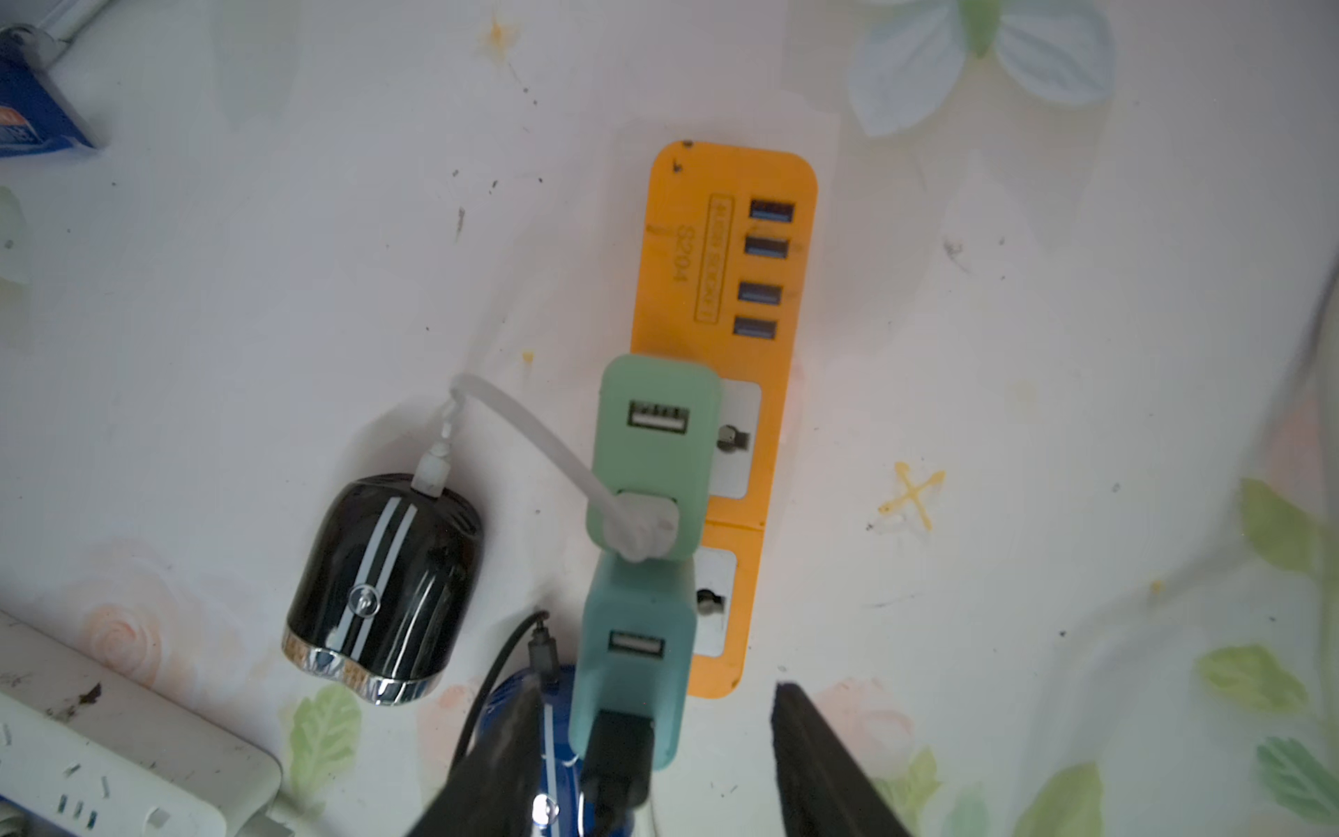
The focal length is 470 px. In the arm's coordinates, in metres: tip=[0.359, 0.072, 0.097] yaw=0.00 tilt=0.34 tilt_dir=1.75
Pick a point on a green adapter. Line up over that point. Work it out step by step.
Green adapter: pixel (656, 449)
Going straight down, the gripper lands at: (663, 671)
Gap right in the image ≈ -0.004 m
Gap up in the image ≈ 0.044 m
Image right, in the arm's axes = (cos(yaw), sin(yaw)) = (cos(0.00), sin(0.00)) = (1.000, 0.000)
Image up, in the arm's axes = (-sin(yaw), cos(yaw)) = (0.000, 1.000)
Move = gap right × image right + gap up × image up = -0.004 × (1.000, 0.000) + 0.044 × (0.000, 1.000) = (-0.004, 0.044) m
New position = tip + move = (0.359, 0.072) + (-0.004, 0.044) = (0.355, 0.116) m
Length of the move = √((-0.004)² + 0.044²) = 0.044 m
Already lined up (within 0.02 m)? 0.044 ≥ 0.02, so no
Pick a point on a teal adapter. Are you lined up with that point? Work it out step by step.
Teal adapter: pixel (638, 623)
Going straight down, the gripper lands at: (663, 671)
Gap right in the image ≈ -0.006 m
Gap up in the image ≈ 0.010 m
Image right, in the arm's axes = (cos(yaw), sin(yaw)) = (cos(0.00), sin(0.00)) = (1.000, 0.000)
Image up, in the arm's axes = (-sin(yaw), cos(yaw)) = (0.000, 1.000)
Move = gap right × image right + gap up × image up = -0.006 × (1.000, 0.000) + 0.010 × (0.000, 1.000) = (-0.006, 0.010) m
New position = tip + move = (0.359, 0.072) + (-0.006, 0.010) = (0.353, 0.082) m
Length of the move = √((-0.006)² + 0.010²) = 0.012 m
Lined up (within 0.02 m)? 0.012 < 0.02, so yes
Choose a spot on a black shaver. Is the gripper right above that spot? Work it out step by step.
Black shaver: pixel (383, 587)
Going straight down, the gripper lands at: (663, 671)
Gap right in the image ≈ -0.100 m
Gap up in the image ≈ -0.007 m (measured parallel to the ground, though from here the point appears above the landing spot)
Image right, in the arm's axes = (cos(yaw), sin(yaw)) = (cos(0.00), sin(0.00)) = (1.000, 0.000)
Image up, in the arm's axes = (-sin(yaw), cos(yaw)) = (0.000, 1.000)
Move = gap right × image right + gap up × image up = -0.100 × (1.000, 0.000) + (-0.007) × (0.000, 1.000) = (-0.100, -0.007) m
New position = tip + move = (0.359, 0.072) + (-0.100, -0.007) = (0.259, 0.065) m
Length of the move = √((-0.100)² + (-0.007)²) = 0.100 m
Lined up (within 0.02 m)? 0.100 ≥ 0.02, so no
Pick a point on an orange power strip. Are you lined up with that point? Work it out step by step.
Orange power strip: pixel (718, 252)
Going straight down, the gripper lands at: (663, 671)
Gap right in the image ≈ 0.013 m
Gap up in the image ≈ 0.096 m
Image right, in the arm's axes = (cos(yaw), sin(yaw)) = (cos(0.00), sin(0.00)) = (1.000, 0.000)
Image up, in the arm's axes = (-sin(yaw), cos(yaw)) = (0.000, 1.000)
Move = gap right × image right + gap up × image up = 0.013 × (1.000, 0.000) + 0.096 × (0.000, 1.000) = (0.013, 0.096) m
New position = tip + move = (0.359, 0.072) + (0.013, 0.096) = (0.372, 0.168) m
Length of the move = √(0.013² + 0.096²) = 0.097 m
Lined up (within 0.02 m)? 0.097 ≥ 0.02, so no
